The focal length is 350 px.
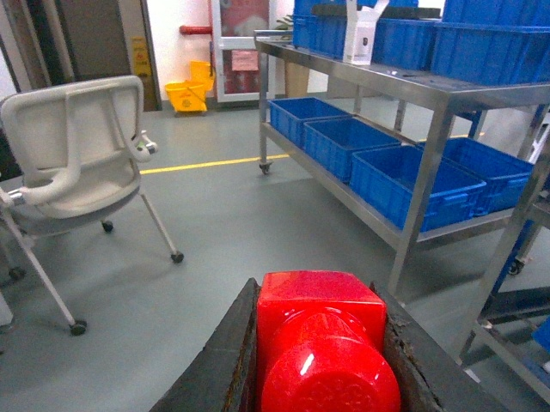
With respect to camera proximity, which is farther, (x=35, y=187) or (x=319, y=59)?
(x=319, y=59)

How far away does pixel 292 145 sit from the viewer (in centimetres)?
196.7

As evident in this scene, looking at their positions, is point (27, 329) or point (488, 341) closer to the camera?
point (488, 341)

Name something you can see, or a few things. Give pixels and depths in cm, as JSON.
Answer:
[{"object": "shelf", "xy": [430, 94], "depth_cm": 97.3}, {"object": "red block", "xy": [320, 342], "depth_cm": 6.8}]

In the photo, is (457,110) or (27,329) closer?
(457,110)

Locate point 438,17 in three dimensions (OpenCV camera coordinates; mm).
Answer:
(709, -876, 1515)

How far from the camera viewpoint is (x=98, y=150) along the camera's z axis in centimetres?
114.5

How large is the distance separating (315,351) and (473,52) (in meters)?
1.367

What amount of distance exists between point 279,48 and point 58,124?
1268 mm

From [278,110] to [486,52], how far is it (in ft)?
4.007

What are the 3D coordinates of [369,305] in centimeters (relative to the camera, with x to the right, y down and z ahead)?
(2.2, 2.2, 8.4)

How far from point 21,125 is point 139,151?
38.8 centimetres

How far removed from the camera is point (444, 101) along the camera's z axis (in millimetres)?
933

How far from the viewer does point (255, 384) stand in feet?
0.275

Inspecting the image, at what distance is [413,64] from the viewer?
135.5 centimetres

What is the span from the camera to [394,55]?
143.2 centimetres

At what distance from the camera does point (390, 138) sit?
1.713 meters

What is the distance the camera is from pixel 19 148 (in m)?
0.968
